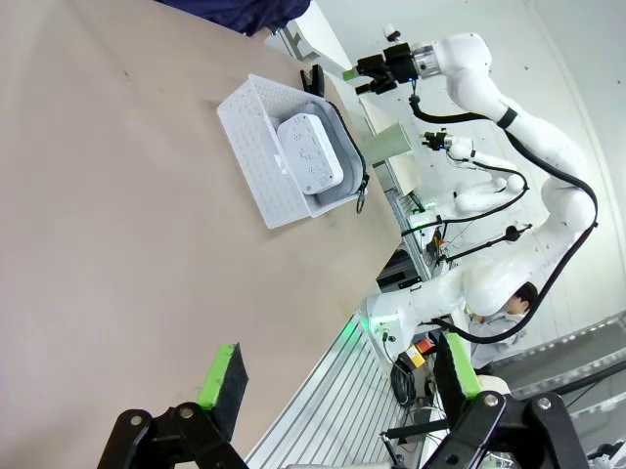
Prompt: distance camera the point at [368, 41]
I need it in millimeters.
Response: 3245

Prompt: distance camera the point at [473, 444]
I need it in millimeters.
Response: 71

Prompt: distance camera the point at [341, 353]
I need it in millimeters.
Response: 825

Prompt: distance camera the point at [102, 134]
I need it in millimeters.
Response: 294

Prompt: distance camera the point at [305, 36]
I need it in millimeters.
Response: 1062

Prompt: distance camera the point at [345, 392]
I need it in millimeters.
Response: 780

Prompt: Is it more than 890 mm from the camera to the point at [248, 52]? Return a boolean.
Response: false

